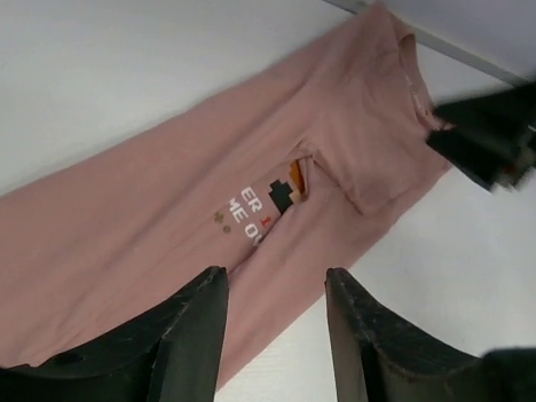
> i need the depth for the fabric @ 52,265
about 36.1 centimeters
> How far left or right should I steer the arm to line up with the fabric @ 52,265?
left 18.9 centimeters
